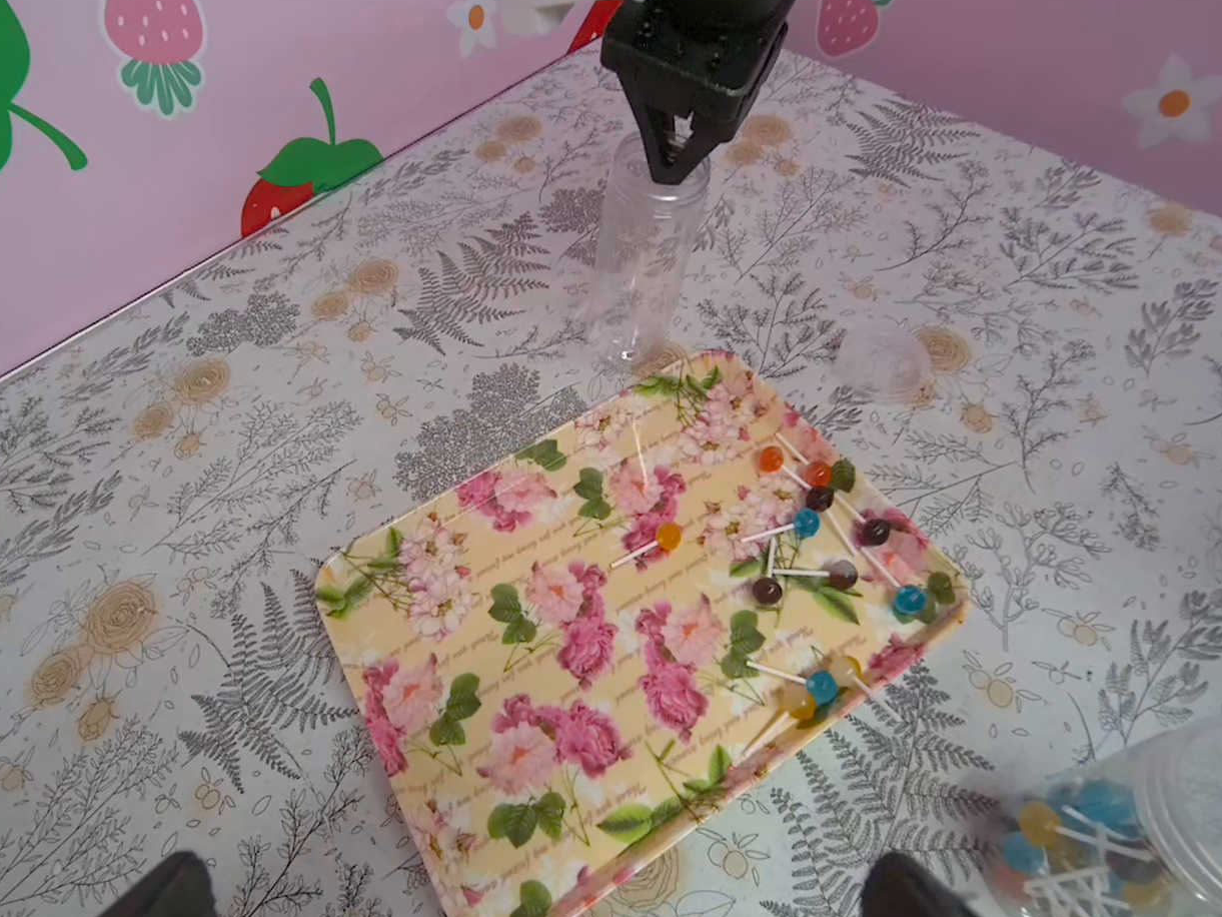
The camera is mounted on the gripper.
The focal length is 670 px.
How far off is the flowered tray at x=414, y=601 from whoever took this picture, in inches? Approximately 15 inches.
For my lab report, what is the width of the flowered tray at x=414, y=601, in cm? Approximately 29 centimetres.
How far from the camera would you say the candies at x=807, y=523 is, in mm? Approximately 366 millimetres.
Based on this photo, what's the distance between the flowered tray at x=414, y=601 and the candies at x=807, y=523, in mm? Approximately 219 millimetres.
